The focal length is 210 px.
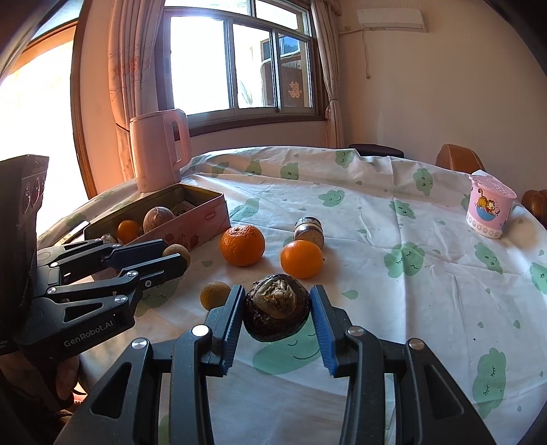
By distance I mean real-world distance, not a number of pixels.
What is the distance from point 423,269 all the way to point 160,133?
1.971 ft

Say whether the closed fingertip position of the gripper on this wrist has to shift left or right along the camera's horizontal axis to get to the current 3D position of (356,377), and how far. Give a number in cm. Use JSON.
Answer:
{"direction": "right", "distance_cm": 2.5}

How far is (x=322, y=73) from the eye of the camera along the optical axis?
179.1 centimetres

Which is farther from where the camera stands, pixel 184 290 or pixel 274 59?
pixel 274 59

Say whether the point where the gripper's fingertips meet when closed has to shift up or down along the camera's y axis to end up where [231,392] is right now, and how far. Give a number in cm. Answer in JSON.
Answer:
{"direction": "down", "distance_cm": 6.3}

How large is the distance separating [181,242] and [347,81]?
2721mm

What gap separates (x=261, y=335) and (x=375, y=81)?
8.864 ft

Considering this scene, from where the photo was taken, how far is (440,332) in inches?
4.67

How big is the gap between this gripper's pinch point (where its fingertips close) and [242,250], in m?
0.08

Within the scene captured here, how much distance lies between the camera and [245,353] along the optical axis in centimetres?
13.1

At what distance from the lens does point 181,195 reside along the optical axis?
14.08 inches

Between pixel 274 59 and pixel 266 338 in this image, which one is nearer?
pixel 266 338

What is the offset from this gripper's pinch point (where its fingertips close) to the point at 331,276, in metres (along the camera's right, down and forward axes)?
(0.052, 0.002, 0.062)

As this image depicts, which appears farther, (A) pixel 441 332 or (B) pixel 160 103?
(B) pixel 160 103

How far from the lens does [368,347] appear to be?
2.51 inches

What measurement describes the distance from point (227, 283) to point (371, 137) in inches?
101.93

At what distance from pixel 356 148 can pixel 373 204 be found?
1859mm

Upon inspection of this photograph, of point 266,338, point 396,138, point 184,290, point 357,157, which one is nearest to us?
point 266,338

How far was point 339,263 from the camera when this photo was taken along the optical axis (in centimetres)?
20.7

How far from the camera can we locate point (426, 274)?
0.17m

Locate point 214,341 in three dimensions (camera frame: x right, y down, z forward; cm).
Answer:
(-2.4, 4.1, 7.2)

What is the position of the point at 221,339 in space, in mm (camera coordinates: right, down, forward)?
(-21, 40, 73)

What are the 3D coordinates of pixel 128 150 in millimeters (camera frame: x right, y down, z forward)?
(-778, -448, 839)

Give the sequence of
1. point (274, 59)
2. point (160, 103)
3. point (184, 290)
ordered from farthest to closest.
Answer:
point (274, 59), point (160, 103), point (184, 290)

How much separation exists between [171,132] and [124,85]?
72.1 cm

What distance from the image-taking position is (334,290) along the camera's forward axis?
177mm

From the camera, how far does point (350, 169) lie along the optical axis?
0.39 m
